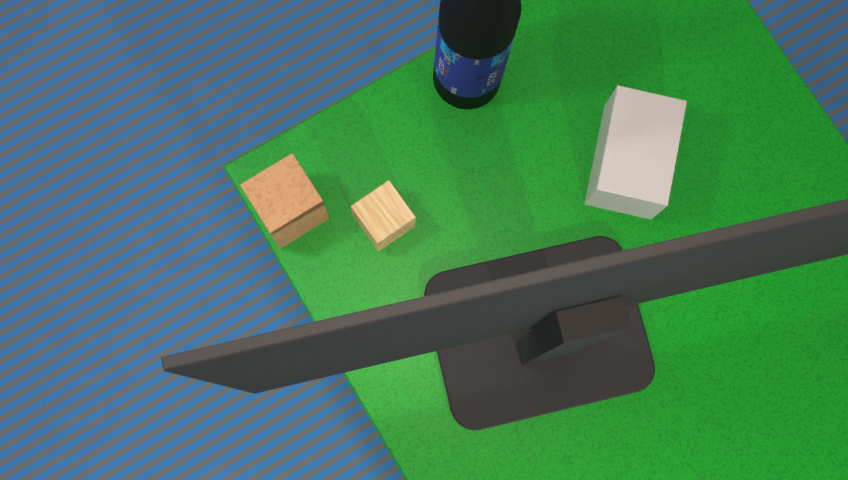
The block @ column 383, row 215 further away than point column 285, row 338?
A) No
B) Yes
B) Yes
Where along the depth axis is the monitor @ column 522, row 303, counting from the camera?
A) 408 mm
B) 653 mm
B) 653 mm
Can you estimate how far the monitor @ column 522, row 303 is from the box @ column 636, row 152?
A) 678 mm
B) 413 mm
C) 1115 mm
D) 1833 mm
B) 413 mm
